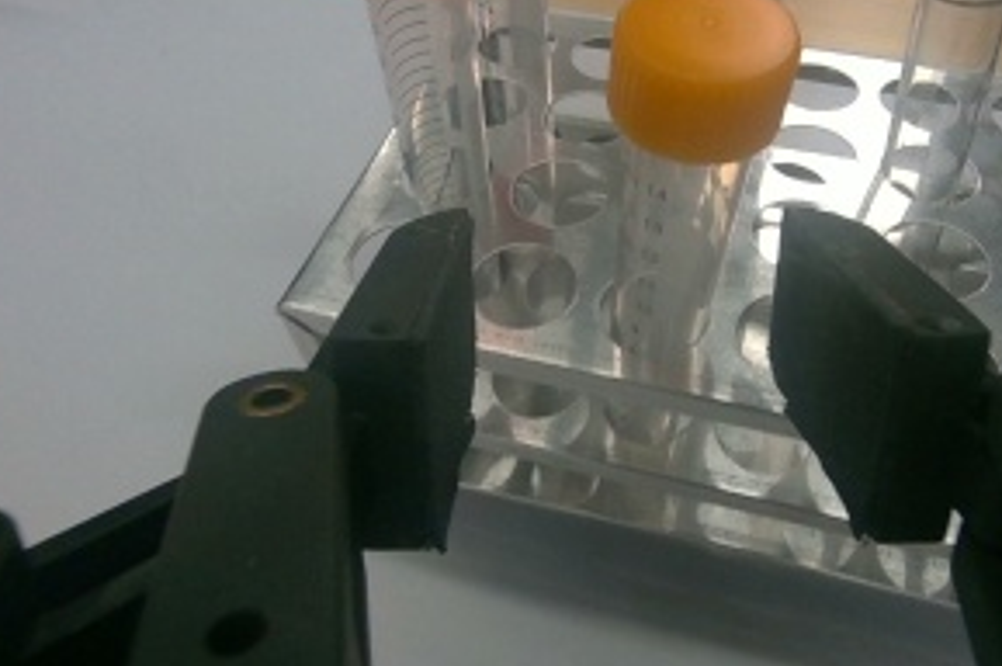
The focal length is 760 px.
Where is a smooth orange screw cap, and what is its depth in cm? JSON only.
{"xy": [709, 43], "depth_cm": 7.9}
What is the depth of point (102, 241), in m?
0.24
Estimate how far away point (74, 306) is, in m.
0.22
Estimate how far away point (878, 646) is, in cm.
16.1
